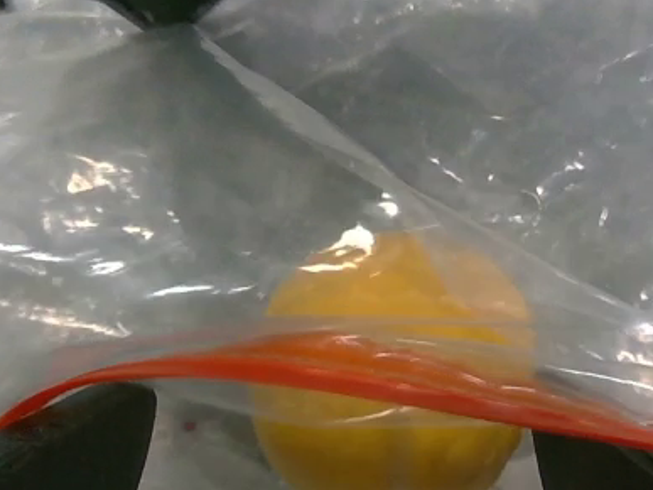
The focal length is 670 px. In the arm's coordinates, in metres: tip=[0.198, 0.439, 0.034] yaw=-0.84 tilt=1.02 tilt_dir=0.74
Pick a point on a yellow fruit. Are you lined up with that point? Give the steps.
Yellow fruit: pixel (361, 458)
Where the gripper would land, going straight down: (338, 386)
Offset right in the picture: about 0.006 m
Offset up in the picture: about -0.015 m
Picture right, in the arm's axes = (cos(yaw), sin(yaw)) = (cos(-0.84), sin(-0.84)) = (0.667, -0.745)
Picture up, in the arm's axes = (-sin(yaw), cos(yaw)) = (0.745, 0.667)
Move = offset right * picture right + offset up * picture up = 0.006 * (0.667, -0.745) + (-0.015) * (0.745, 0.667) = (-0.007, -0.014) m
New position = tip + move = (0.198, 0.439) + (-0.007, -0.014) = (0.191, 0.425) m
Length of the move = sqrt((-0.007)^2 + (-0.014)^2) = 0.016 m
Lined up (within 0.02 m)? 0.016 < 0.02, so yes
